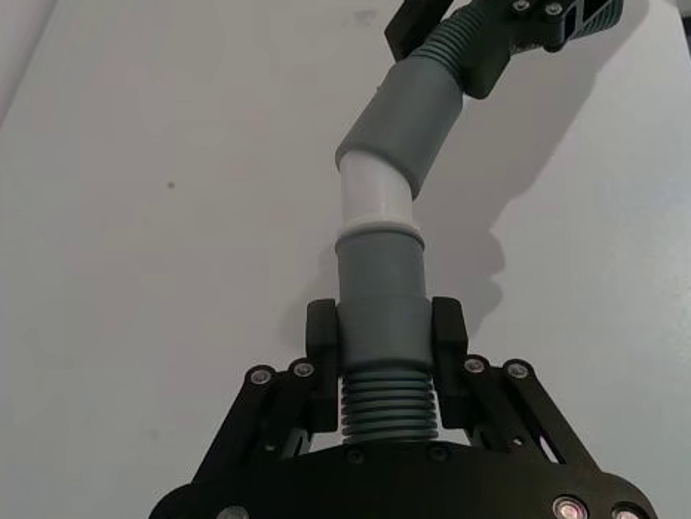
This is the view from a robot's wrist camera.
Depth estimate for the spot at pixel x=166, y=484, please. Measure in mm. 265mm
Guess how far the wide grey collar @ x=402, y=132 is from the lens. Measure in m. 0.168m
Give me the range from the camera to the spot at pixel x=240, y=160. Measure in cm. 36.9cm
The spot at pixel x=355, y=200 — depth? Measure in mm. 160mm
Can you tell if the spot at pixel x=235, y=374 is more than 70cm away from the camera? No
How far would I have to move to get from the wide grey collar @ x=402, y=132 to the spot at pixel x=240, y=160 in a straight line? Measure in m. 0.219m
